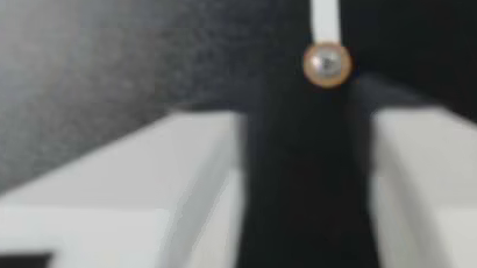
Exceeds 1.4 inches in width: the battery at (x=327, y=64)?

no

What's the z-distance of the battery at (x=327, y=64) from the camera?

The battery at (x=327, y=64) sits about 0.231 metres away.

